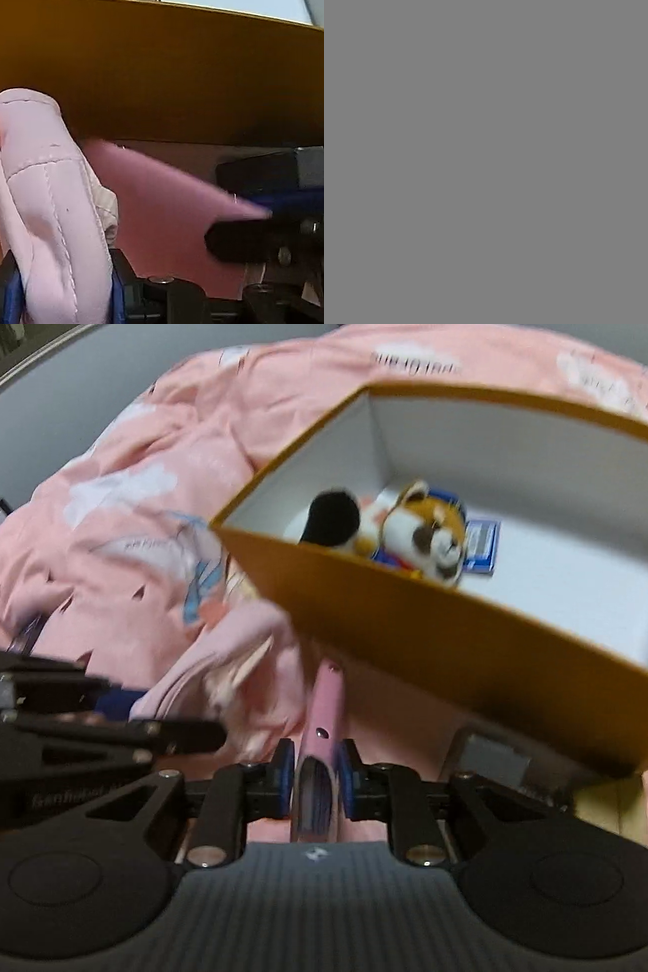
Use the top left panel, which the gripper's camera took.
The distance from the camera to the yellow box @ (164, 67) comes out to 0.21 metres.
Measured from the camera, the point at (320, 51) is 0.21 metres away.
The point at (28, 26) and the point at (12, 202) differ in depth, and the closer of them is the point at (12, 202).
